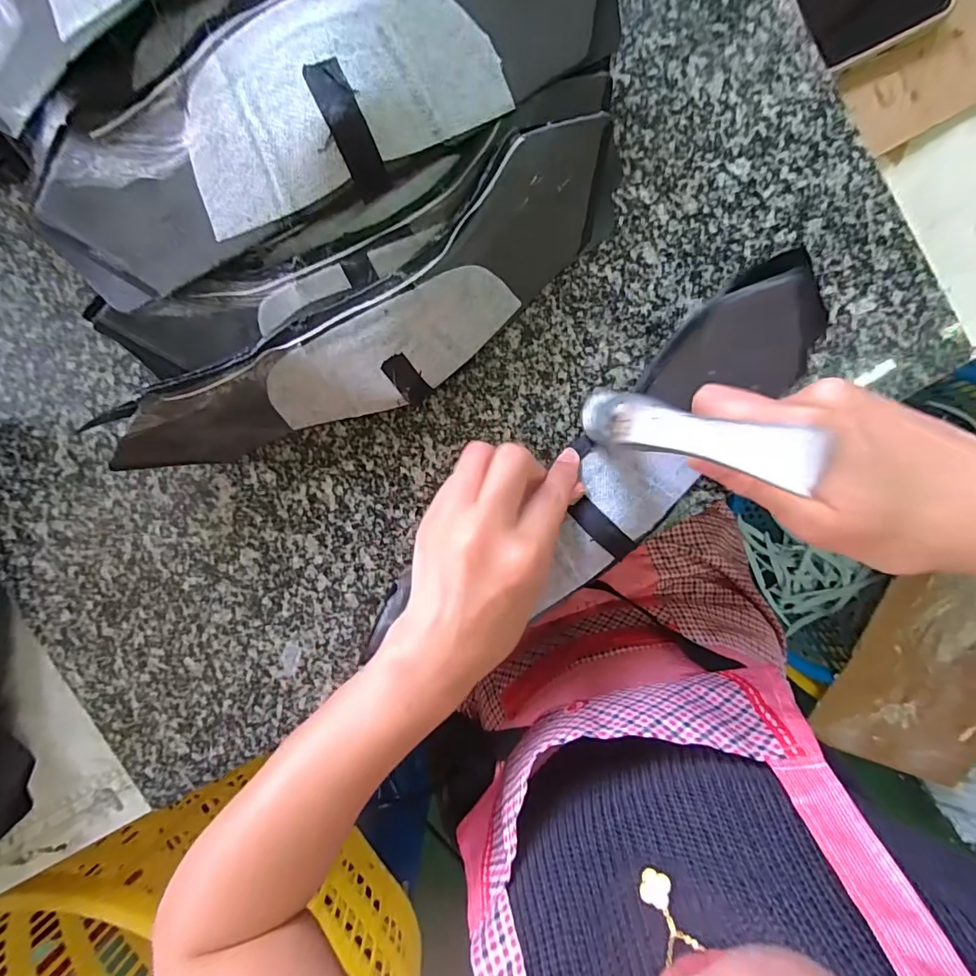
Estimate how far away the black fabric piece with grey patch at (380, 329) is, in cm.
26.0
